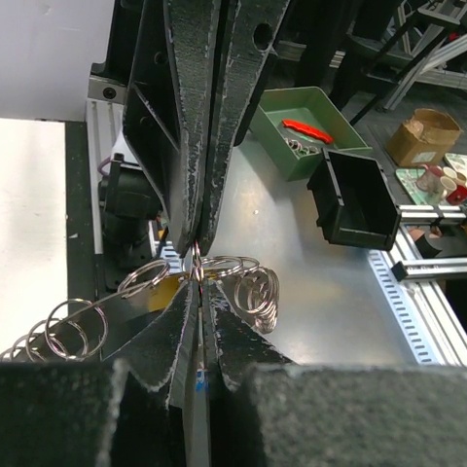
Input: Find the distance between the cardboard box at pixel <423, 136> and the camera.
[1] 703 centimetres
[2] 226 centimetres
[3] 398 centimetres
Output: [2]
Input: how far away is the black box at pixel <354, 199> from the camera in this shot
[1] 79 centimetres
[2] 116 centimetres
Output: [1]
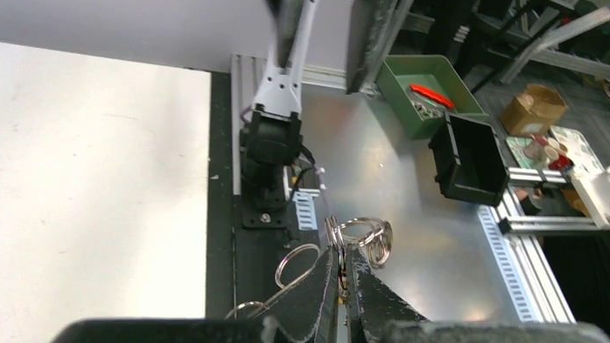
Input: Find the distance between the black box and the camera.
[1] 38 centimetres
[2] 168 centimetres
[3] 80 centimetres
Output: [3]
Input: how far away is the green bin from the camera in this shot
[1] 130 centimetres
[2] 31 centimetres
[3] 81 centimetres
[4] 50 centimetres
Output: [3]
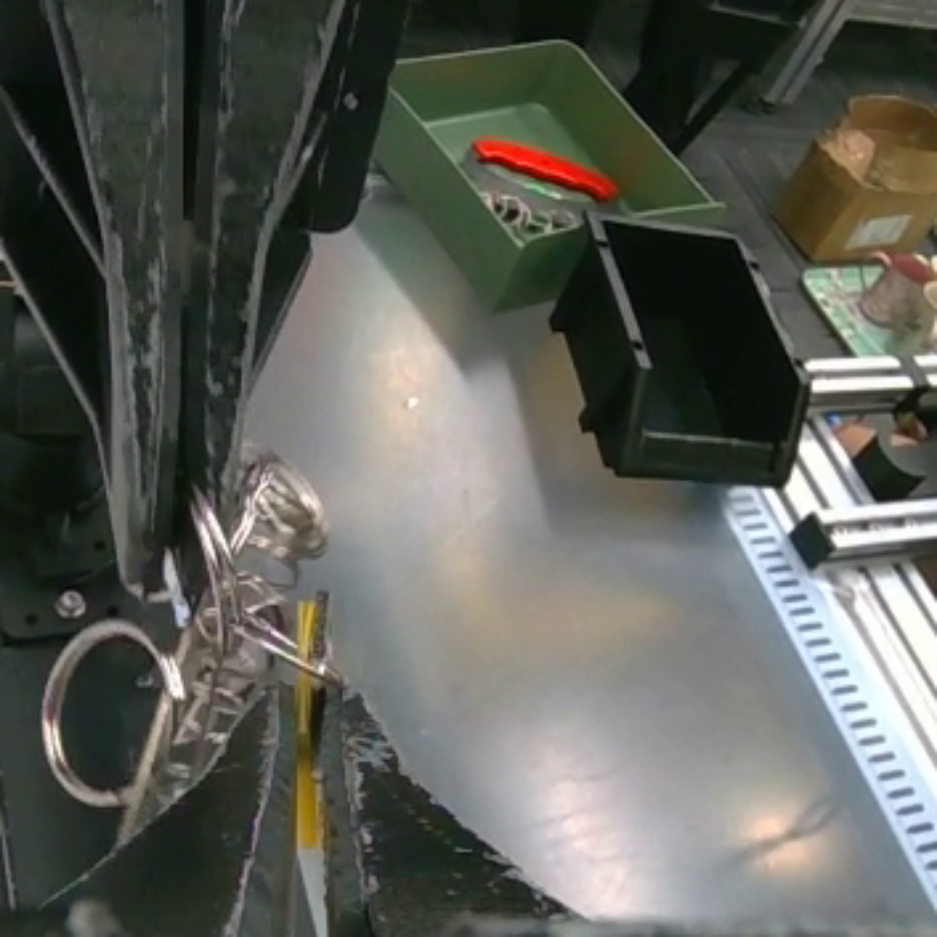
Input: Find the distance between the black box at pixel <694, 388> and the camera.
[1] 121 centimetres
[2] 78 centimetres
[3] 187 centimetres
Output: [2]
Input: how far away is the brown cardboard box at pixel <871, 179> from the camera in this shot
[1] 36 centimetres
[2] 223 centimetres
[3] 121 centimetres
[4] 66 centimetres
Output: [2]
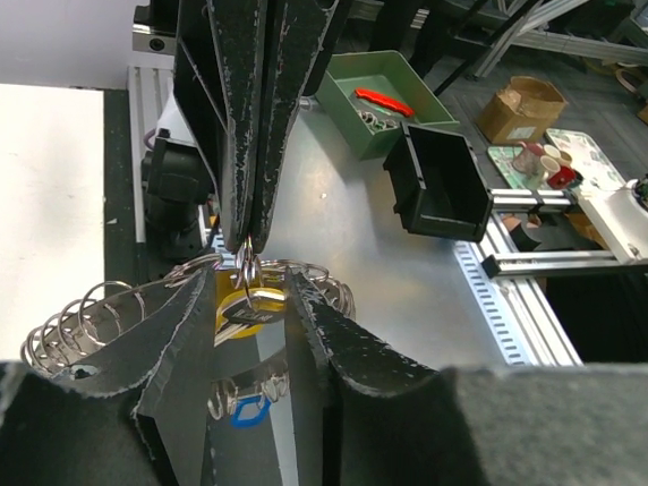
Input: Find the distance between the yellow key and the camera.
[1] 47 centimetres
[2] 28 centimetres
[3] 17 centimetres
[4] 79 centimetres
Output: [3]
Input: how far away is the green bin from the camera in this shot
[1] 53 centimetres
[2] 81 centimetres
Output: [2]
